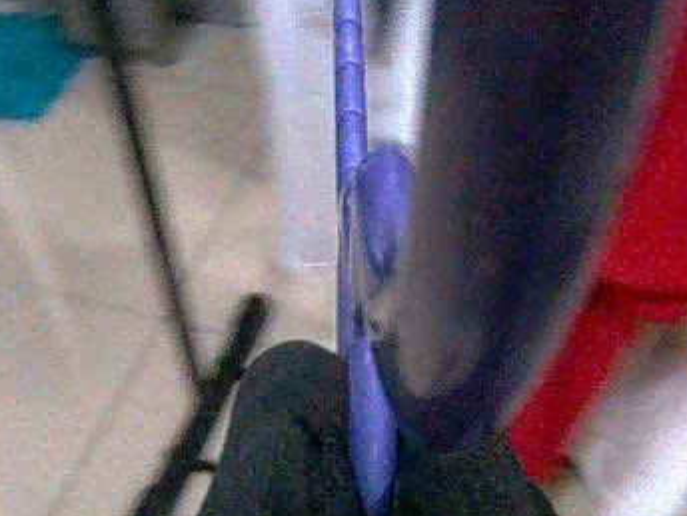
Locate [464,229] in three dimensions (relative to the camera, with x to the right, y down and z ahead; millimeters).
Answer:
(11, -3, 71)

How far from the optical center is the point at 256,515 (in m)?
0.06

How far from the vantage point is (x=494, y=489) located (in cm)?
6.7

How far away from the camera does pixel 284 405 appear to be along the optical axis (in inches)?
2.89

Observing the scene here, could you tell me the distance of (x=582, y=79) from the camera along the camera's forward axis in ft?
0.23

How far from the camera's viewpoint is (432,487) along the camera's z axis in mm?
67

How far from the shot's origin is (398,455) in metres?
0.07

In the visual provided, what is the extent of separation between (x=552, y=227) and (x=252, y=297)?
0.99 m

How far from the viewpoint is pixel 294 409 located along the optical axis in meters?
0.07

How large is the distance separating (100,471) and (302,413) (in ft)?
2.98

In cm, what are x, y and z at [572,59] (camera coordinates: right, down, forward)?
(1.9, -1.6, 6.8)

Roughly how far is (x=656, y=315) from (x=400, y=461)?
0.40 m

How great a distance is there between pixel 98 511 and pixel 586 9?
35.78 inches

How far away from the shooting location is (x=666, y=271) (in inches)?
15.76

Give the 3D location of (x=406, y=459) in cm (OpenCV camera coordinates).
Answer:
(0.6, 1.8, 7.0)

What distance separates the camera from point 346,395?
78 millimetres

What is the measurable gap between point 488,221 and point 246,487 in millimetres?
31
